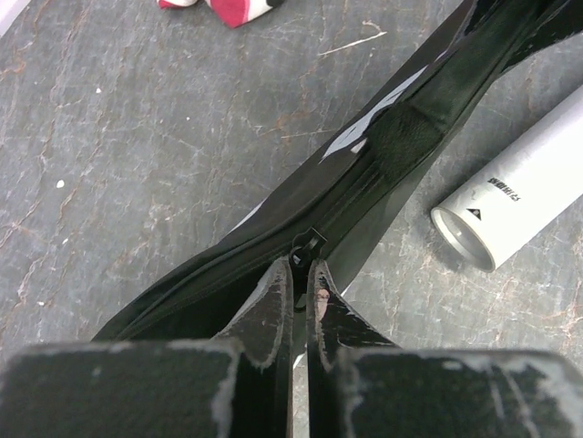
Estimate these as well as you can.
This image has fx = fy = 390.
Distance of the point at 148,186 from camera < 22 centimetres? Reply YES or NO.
NO
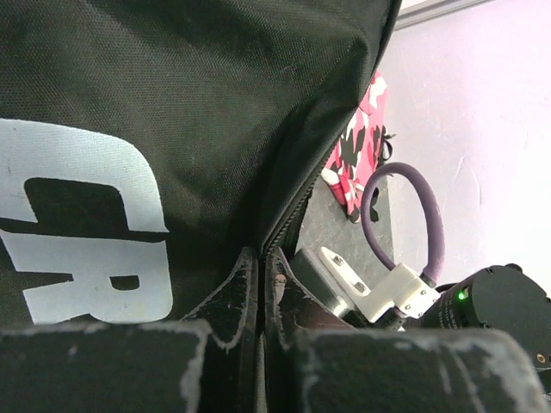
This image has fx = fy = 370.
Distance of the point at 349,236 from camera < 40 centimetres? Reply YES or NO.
NO
